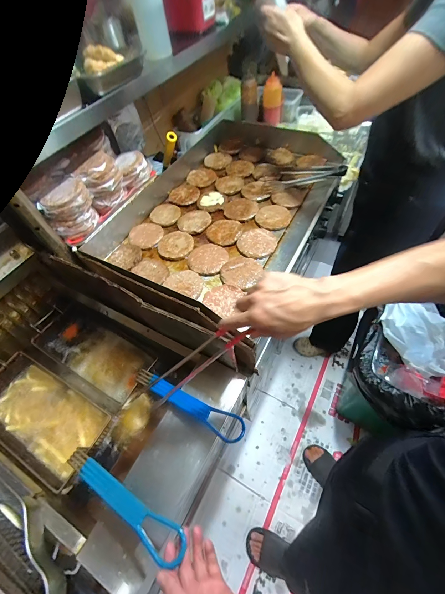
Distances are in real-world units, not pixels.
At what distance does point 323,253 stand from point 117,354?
1500 millimetres

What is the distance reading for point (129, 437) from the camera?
2.012 ft

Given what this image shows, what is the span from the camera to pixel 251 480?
1.12 m

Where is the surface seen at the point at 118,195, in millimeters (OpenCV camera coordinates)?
(-272, -264, 700)

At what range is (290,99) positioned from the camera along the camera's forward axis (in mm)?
1172

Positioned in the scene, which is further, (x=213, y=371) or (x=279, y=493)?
(x=279, y=493)

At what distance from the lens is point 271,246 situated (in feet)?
2.25

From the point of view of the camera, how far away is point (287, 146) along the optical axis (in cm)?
90.5

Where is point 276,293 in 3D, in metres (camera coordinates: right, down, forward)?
(0.069, -0.004, 0.345)

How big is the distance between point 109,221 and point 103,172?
115 millimetres

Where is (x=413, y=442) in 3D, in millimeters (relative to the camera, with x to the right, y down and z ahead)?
(284, 217, 399)

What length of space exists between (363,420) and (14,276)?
1.33m

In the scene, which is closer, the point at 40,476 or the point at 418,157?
the point at 40,476

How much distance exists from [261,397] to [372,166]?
1.05 meters

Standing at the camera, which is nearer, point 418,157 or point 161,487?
point 161,487

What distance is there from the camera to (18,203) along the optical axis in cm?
52.0

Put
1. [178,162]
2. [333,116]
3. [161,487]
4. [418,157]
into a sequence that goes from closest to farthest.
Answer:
[161,487], [333,116], [418,157], [178,162]

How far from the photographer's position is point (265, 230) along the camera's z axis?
0.71 metres

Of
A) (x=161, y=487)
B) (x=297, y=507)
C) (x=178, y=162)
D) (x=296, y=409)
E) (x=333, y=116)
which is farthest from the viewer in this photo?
(x=296, y=409)

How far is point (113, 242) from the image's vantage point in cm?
72.5

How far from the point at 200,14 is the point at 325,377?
1.47 metres

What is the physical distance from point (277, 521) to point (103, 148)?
1417 millimetres

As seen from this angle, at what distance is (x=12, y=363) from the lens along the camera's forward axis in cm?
70.1
